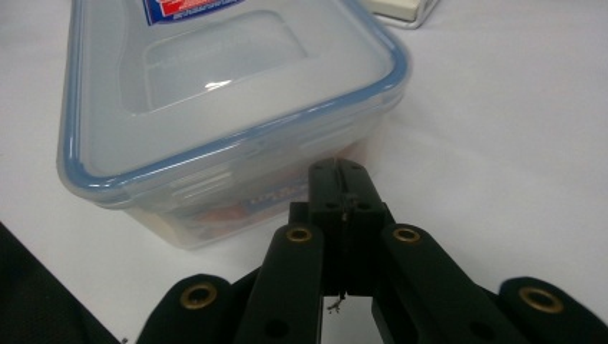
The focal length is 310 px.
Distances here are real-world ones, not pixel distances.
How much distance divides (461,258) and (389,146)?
67 millimetres

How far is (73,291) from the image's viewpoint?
142mm

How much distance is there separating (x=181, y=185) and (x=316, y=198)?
3.9 cm

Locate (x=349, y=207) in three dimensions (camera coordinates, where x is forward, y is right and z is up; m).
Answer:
(0.078, 0.011, -0.009)

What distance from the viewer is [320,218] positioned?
78 mm

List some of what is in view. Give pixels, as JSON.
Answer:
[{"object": "box", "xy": [217, 93]}]

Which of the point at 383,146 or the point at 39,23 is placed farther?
the point at 39,23

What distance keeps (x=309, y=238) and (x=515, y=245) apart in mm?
113

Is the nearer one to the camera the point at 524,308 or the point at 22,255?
the point at 524,308

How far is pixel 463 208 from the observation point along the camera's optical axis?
14.8 cm

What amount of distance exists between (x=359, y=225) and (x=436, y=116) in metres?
0.130

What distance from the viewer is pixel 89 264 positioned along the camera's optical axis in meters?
0.149

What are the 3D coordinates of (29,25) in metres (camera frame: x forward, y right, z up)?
(0.286, -0.252, 0.135)

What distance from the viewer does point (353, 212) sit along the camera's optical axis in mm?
77

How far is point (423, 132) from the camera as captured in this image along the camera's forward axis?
17.5cm

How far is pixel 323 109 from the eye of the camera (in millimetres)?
94

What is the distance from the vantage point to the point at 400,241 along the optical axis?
2.75 inches

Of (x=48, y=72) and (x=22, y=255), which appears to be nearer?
(x=22, y=255)
